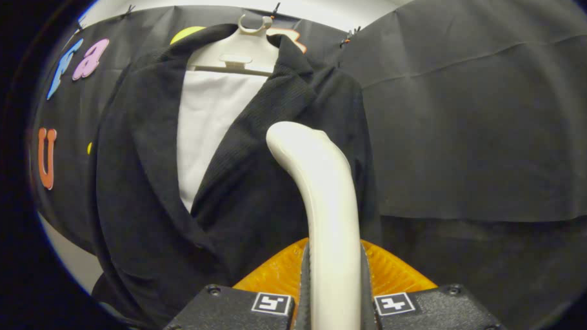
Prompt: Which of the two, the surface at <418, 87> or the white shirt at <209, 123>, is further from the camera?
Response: surface at <418, 87>

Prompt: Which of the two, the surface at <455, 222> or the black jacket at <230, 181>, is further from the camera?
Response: surface at <455, 222>

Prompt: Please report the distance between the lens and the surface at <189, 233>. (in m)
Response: 0.178

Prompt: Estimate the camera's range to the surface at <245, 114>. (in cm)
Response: 21.0

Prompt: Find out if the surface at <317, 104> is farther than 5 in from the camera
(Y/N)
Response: Y

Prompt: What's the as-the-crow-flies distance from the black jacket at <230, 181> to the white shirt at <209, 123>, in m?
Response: 0.080

